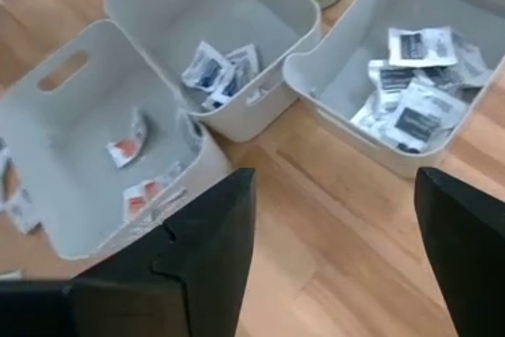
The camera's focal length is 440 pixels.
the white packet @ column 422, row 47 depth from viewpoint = 15.3 in
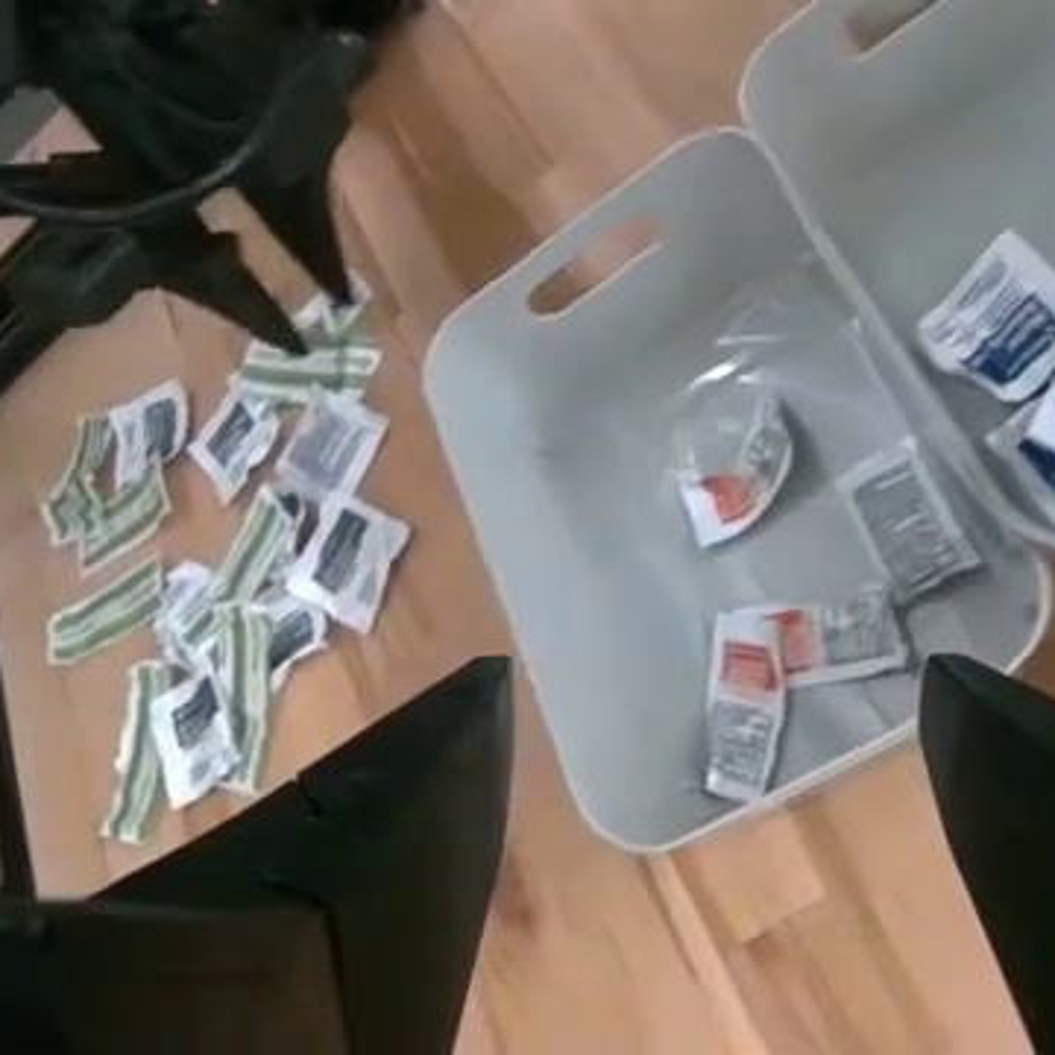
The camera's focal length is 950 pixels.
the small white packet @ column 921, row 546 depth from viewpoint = 12.1 in
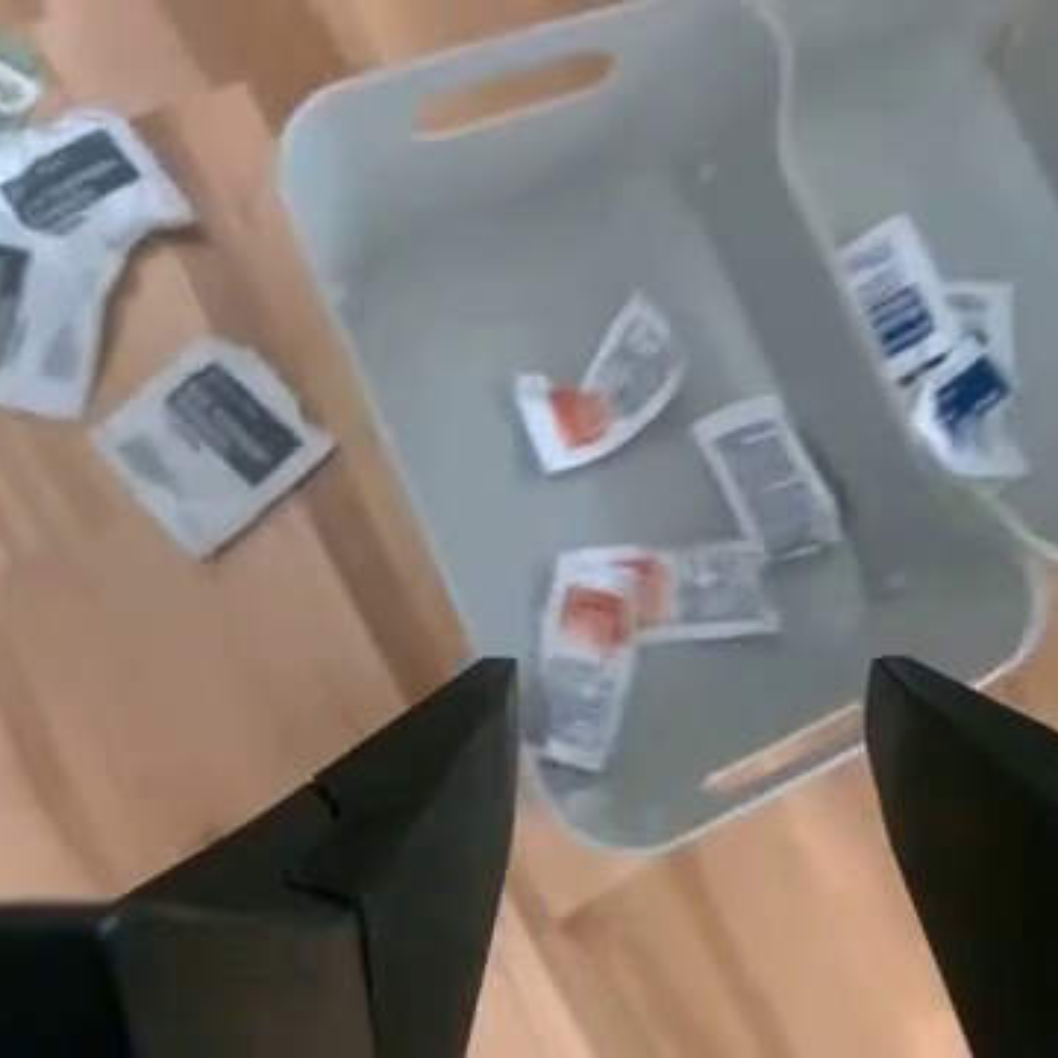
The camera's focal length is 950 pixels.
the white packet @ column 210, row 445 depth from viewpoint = 11.0 in
